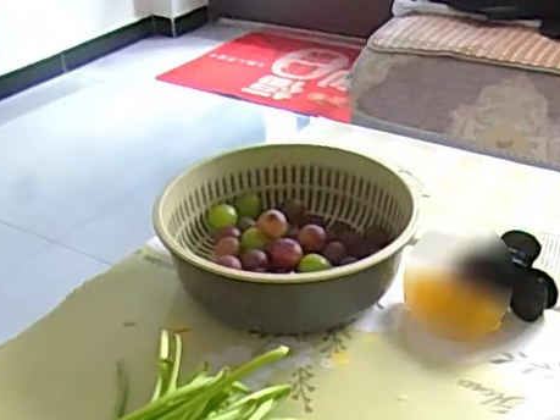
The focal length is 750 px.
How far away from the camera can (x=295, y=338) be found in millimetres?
614

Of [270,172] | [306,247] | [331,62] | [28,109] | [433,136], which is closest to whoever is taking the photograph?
[306,247]

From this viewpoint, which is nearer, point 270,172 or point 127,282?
point 127,282

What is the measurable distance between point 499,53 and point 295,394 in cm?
96.4

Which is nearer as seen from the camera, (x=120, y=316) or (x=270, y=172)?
(x=120, y=316)

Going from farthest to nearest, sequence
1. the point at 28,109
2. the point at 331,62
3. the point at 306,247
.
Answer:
the point at 331,62 → the point at 28,109 → the point at 306,247

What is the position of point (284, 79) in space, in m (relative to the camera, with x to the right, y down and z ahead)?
(0.016, -0.442, 2.538)

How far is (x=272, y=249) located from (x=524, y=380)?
0.236m

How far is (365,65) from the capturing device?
1429 mm

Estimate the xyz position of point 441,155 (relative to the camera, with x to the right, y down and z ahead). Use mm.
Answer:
(192, -65, 896)

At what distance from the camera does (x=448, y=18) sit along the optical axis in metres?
1.499

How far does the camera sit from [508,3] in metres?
1.543

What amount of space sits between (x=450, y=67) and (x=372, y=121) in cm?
16.8

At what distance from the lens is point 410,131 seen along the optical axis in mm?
1357

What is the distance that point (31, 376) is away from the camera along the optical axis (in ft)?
1.848

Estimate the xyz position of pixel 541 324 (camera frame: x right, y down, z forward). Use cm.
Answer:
(21.7, 9.5, 62.6)

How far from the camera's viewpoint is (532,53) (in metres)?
1.333

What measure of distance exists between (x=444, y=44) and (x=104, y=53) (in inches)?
63.79

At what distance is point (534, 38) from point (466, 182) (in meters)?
0.663

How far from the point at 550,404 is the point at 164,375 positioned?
0.244 metres

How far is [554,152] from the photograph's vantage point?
1234 mm

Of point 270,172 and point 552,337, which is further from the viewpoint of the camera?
point 270,172

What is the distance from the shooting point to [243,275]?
1.960ft
